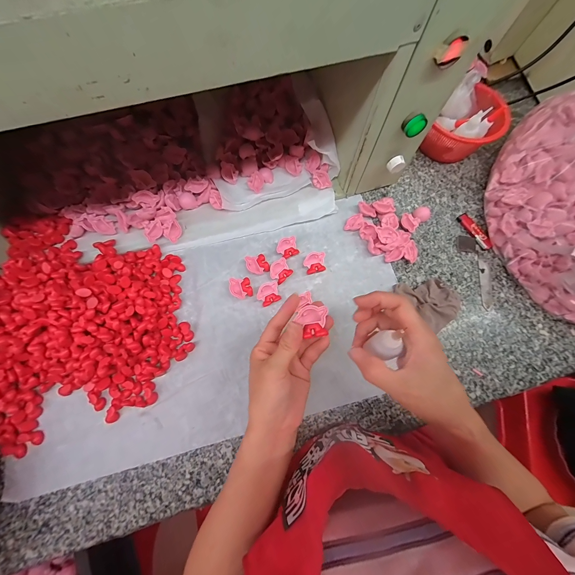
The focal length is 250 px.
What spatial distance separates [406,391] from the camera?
202 millimetres

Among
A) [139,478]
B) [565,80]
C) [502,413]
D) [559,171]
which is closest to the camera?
[139,478]

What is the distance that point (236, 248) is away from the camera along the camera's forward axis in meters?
0.423

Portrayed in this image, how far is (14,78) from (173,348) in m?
0.304

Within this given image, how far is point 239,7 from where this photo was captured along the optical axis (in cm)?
17.8

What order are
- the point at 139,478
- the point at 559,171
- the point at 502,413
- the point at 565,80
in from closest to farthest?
1. the point at 139,478
2. the point at 559,171
3. the point at 565,80
4. the point at 502,413

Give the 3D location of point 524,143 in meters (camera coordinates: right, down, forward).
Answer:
(0.391, -0.237, 0.407)

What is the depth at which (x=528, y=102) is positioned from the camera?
1.784 ft

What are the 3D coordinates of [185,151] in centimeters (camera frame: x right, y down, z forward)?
(-17.5, -23.2, 42.1)

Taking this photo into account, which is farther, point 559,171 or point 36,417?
point 559,171

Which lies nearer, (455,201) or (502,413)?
(455,201)

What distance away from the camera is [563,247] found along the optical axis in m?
0.369

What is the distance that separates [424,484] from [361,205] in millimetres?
391

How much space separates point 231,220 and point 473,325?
434 mm

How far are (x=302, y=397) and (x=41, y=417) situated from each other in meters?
0.368

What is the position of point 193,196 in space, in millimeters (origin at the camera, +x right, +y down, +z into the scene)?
(-161, -154, 419)

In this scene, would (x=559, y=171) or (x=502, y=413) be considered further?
(x=502, y=413)

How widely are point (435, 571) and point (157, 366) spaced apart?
35.4cm

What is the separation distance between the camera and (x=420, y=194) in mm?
467

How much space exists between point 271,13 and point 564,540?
19.65 inches

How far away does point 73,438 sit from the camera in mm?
334

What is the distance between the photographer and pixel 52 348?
323 millimetres

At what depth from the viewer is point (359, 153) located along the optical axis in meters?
0.360
